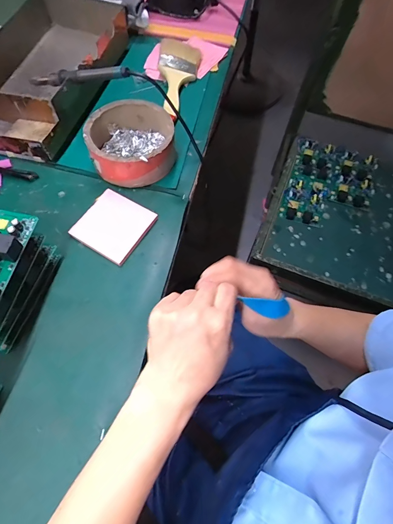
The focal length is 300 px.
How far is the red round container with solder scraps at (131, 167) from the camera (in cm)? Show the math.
Edges: (84, 142), (174, 142)
Real span ≈ 13.1 cm
Span in pixels = 174 − 84 = 90 px
Depth = focal length × real span ÷ span in pixels = 300 × 13.1 ÷ 90 = 43.7 cm
